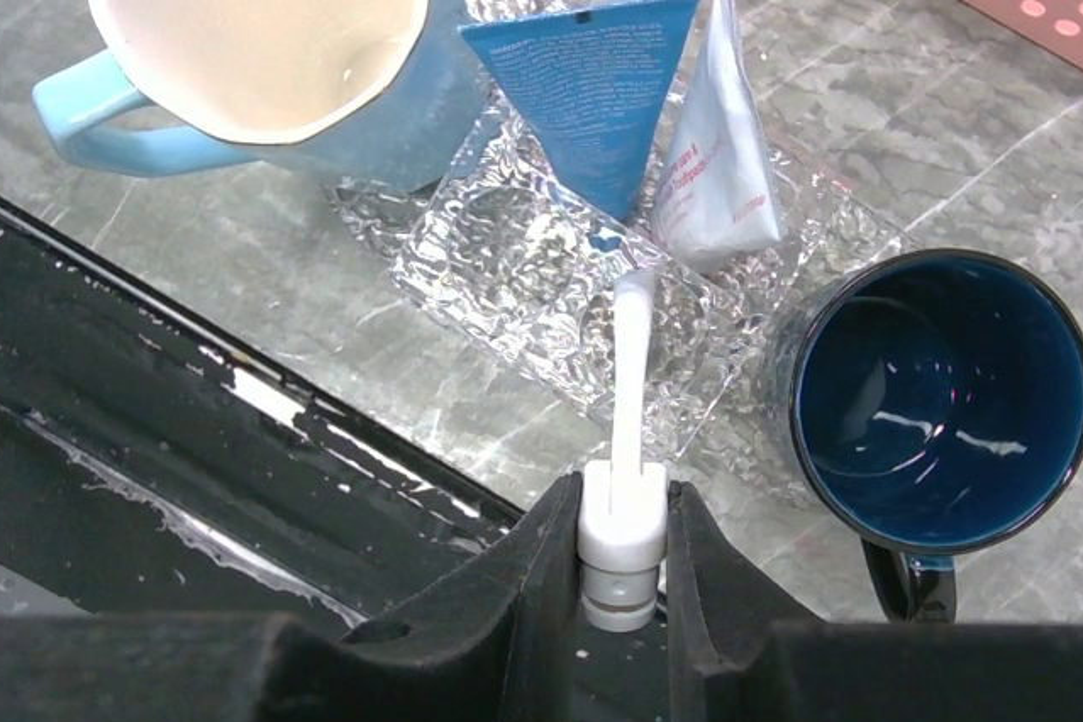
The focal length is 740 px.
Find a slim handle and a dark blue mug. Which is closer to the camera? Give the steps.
Slim handle: at (83, 94), depth ≈ 18.4 cm
Dark blue mug: at (927, 380), depth ≈ 28.5 cm
Compare the depths: 18.4 < 28.5
Answer: slim handle
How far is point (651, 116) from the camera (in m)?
0.171
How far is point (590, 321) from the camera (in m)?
0.217
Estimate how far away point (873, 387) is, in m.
0.291
